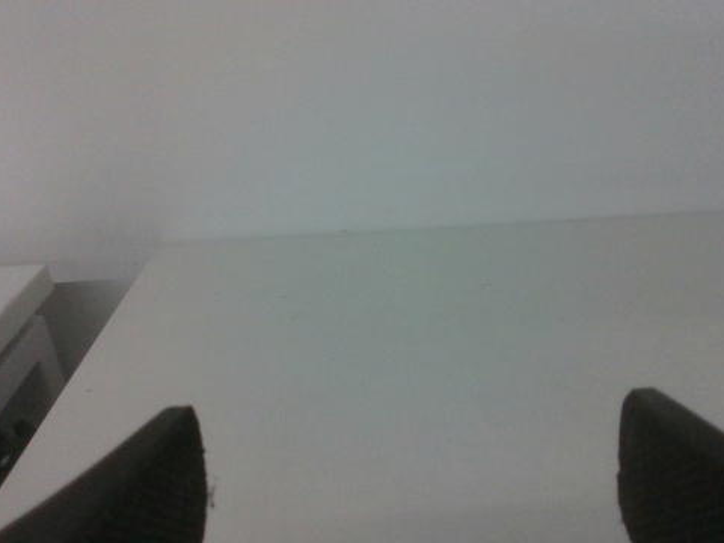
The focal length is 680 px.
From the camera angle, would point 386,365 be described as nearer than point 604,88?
Yes

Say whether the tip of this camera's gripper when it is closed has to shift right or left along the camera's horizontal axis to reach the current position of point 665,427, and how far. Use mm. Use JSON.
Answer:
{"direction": "right", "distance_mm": 35}

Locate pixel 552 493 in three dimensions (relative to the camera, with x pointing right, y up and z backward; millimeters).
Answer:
(95, -111, -338)

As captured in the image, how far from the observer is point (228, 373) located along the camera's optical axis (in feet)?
1.509

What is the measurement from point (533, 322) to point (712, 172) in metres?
0.268

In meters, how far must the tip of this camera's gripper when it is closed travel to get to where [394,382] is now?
0.318

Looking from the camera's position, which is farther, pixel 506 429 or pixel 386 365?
pixel 386 365

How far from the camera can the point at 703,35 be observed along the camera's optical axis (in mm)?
563

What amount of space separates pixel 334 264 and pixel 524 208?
187 millimetres

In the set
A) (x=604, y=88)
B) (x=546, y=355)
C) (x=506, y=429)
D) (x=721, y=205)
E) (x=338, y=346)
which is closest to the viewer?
(x=506, y=429)

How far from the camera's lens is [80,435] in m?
0.414

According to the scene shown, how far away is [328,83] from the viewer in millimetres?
590

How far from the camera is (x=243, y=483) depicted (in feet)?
1.195

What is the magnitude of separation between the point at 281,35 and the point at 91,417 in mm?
335

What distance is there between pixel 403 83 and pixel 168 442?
523 mm

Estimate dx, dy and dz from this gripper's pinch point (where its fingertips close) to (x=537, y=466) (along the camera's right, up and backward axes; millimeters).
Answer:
(82, -71, -236)

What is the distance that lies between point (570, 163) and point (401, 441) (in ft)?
1.134

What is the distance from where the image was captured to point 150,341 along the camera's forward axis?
0.505 m

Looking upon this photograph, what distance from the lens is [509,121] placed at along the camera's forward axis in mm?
600

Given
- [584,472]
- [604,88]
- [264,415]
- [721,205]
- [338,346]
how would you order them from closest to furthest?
[584,472]
[264,415]
[338,346]
[604,88]
[721,205]

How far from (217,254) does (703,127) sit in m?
0.454

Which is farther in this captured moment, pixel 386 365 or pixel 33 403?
pixel 33 403

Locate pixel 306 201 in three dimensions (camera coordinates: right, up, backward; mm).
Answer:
(-51, 65, -639)

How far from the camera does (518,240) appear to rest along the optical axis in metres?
0.619

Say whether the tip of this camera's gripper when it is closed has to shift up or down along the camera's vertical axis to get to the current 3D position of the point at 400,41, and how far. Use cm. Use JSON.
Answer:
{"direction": "up", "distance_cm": 22.4}

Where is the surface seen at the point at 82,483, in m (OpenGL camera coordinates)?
(-0.036, -0.028, -0.092)

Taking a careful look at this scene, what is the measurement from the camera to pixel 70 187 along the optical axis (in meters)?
0.642
